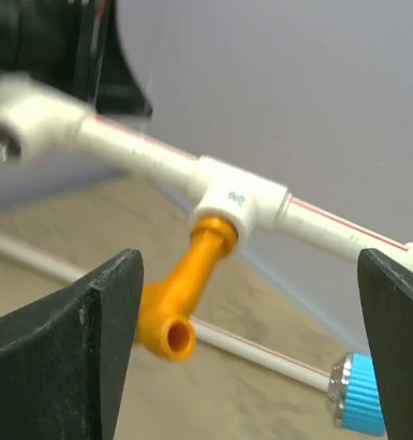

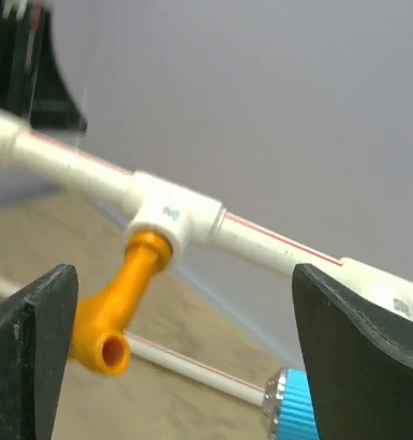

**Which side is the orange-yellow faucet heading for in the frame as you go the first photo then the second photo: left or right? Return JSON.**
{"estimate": "left"}

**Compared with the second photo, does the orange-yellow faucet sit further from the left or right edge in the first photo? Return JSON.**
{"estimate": "left"}

